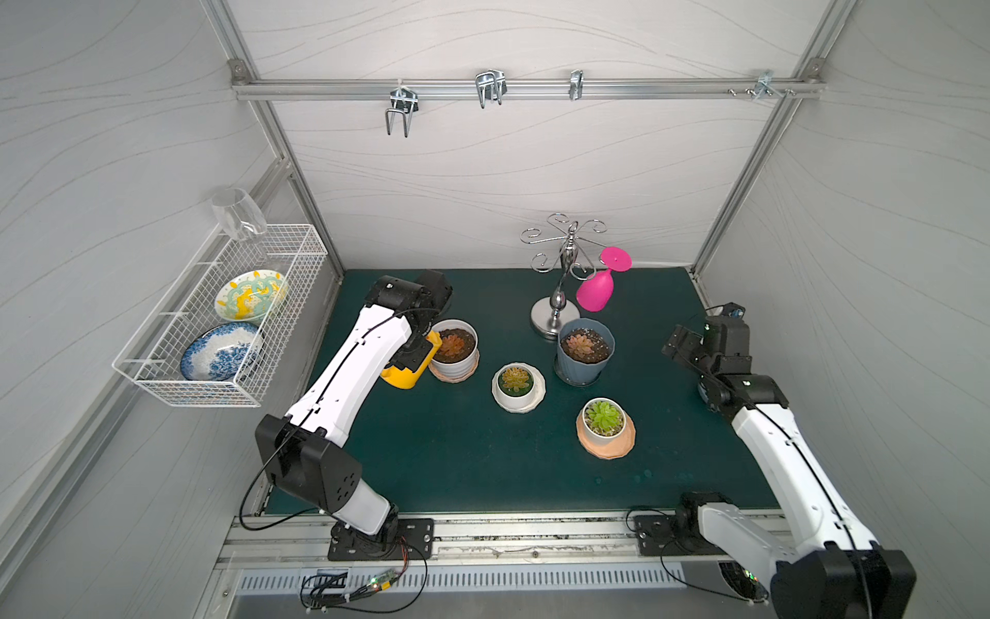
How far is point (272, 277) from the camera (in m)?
0.715
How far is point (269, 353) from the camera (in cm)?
62.3
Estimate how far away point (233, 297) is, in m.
0.700
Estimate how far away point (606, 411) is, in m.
0.807
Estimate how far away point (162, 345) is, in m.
0.586
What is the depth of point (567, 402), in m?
0.944
